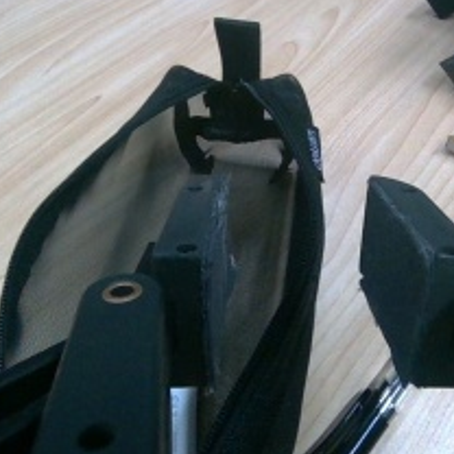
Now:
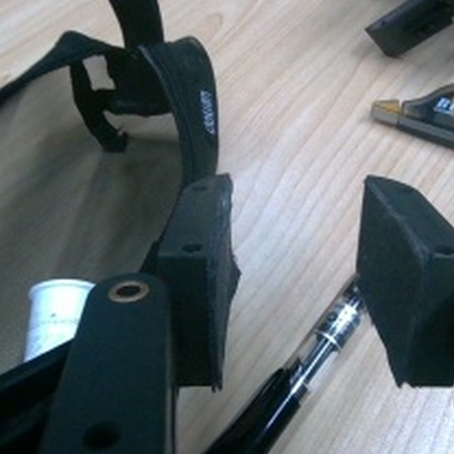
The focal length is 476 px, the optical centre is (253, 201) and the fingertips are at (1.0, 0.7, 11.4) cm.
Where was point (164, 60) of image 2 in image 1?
[269, 96]
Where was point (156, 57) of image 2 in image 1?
[261, 93]
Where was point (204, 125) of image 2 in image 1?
[313, 162]
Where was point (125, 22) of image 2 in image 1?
[228, 59]
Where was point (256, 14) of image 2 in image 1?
[330, 43]
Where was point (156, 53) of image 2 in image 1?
[260, 89]
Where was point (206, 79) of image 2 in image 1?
[304, 115]
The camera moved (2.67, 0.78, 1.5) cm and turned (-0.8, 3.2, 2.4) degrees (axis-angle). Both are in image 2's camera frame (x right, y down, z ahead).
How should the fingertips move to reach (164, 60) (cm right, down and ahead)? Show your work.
Same point in image 1: (269, 96)
Lens distortion: small
Corrected for the turn = (269, 96) rotated by (0.8, -3.2, -2.4) degrees = (238, 89)
Parallax in x = 238 − 164 = 74 px
Pixels from centre = 238 − 253 = -15 px
Depth = (focal length × move right − pixels from centre × move ahead) / parallax = (476 × 2.67 − (-15) × 1.5) / 74 = (1270.92 − (-22.5)) / 74 = 1293.42 / 74 = 17.5 cm
Right of the camera = (x − centre x) × depth / focal length = (164 − 253) × 17.5 / 476 = -3.3 cm
Down from the camera = (y − centre y) × depth / focal length = (60 − 201) × 17.5 / 476 = -5.2 cm
Offset = (right, down, depth) − fingertips = (-3.3, -5.2, 17.5) − (1.0, 0.7, 11.4) = (-4.3, -5.9, 6.1) cm
Between the fingers? no
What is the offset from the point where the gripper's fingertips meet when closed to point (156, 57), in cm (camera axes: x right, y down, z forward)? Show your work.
Same point in image 1: (261, 93)
Lens distortion: small
Corrected for the turn = (261, 93) rotated by (0.8, -3.2, -2.4) degrees = (230, 86)
Parallax in x = 230 − 156 = 74 px
Pixels from centre = 230 − 253 = -23 px
Depth = (focal length × move right − pixels from centre × move ahead) / parallax = (476 × 2.67 − (-23) × 1.5) / 74 = (1270.92 − (-34.5)) / 74 = 1305.42 / 74 = 17.6 cm
Right of the camera = (x − centre x) × depth / focal length = (156 − 253) × 17.6 / 476 = -3.6 cm
Down from the camera = (y − centre y) × depth / focal length = (57 − 201) × 17.6 / 476 = -5.3 cm
Offset = (right, down, depth) − fingertips = (-3.6, -5.3, 17.6) − (1.0, 0.7, 11.4) = (-4.6, -6.0, 6.2) cm
Between the fingers? no
